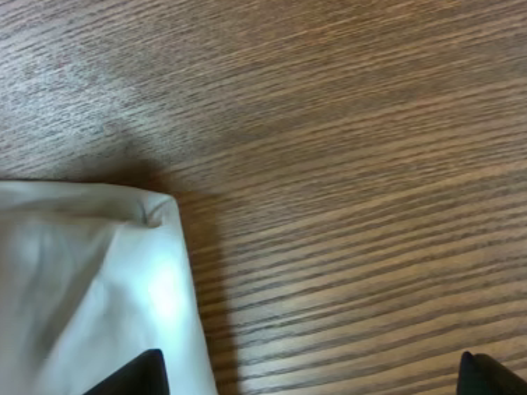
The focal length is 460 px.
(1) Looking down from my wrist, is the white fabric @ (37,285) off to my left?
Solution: Yes.
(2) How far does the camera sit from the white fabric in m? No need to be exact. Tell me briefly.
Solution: It's roughly 0.20 meters from the lens.
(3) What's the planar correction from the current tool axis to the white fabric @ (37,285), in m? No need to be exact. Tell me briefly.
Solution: Shift 0.13 meters to the left and 0.04 meters down.
